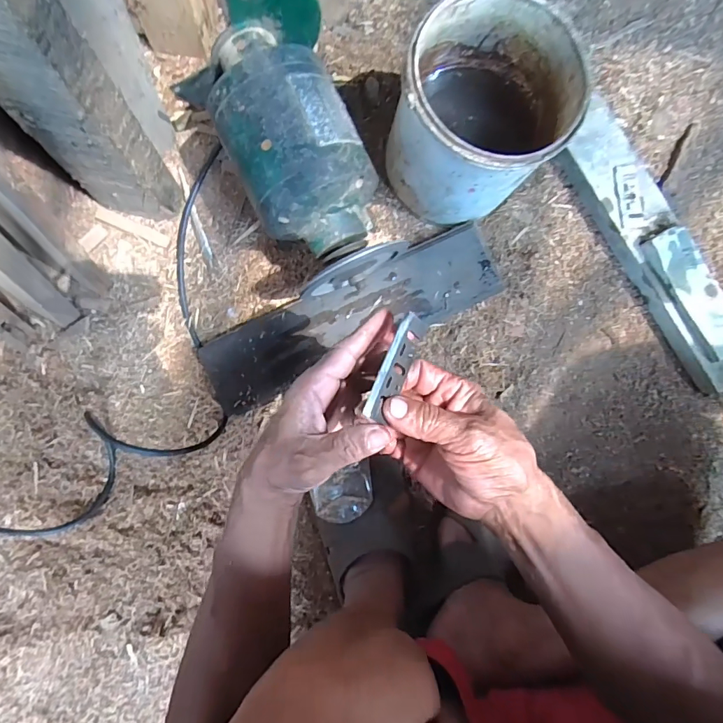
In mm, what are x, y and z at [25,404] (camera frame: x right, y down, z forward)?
(-426, 54, 578)

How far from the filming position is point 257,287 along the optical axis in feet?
1.91

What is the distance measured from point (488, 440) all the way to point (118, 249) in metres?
0.52

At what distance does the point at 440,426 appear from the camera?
12.15 inches

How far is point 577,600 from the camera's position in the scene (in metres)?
0.32

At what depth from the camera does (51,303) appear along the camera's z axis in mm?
506

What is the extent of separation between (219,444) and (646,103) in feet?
2.45

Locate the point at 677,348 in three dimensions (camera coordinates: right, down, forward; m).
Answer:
(0.417, -0.018, 0.594)

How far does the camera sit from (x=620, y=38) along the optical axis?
61.9cm

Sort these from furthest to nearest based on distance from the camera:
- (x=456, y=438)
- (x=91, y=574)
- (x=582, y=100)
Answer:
(x=91, y=574)
(x=582, y=100)
(x=456, y=438)

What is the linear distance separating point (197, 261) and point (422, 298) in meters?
0.29

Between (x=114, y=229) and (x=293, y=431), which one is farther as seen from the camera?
(x=114, y=229)

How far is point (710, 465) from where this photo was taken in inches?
23.61

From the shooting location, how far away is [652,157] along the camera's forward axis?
62.0cm

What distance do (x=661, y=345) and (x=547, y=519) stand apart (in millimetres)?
412

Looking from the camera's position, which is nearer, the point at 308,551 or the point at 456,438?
the point at 456,438

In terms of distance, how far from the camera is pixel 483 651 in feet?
1.51

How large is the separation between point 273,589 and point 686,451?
1.819ft

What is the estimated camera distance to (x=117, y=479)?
585mm

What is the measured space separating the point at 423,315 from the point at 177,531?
1.359 ft

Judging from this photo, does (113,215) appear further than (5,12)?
Yes

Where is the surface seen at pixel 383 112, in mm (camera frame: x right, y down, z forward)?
(29, -332, 593)

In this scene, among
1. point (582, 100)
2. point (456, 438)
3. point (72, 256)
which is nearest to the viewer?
point (456, 438)
